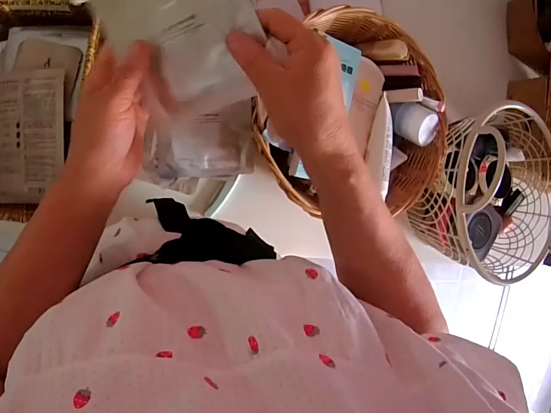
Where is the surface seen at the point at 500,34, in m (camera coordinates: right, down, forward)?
(0.432, -0.311, 0.598)

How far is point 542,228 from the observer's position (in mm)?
493

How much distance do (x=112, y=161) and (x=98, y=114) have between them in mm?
35

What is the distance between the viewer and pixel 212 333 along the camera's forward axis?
222mm

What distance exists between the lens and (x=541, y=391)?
2.514 metres

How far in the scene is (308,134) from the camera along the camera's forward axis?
25.6 cm

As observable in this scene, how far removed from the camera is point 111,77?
0.252 meters

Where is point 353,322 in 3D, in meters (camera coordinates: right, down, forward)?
(0.049, 0.069, 0.228)

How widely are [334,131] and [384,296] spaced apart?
126 millimetres

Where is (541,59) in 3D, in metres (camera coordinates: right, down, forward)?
(0.500, -0.263, 0.569)

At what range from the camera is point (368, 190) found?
0.908 feet

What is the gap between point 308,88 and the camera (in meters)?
0.248

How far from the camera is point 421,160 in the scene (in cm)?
48.2

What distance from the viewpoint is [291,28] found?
242mm
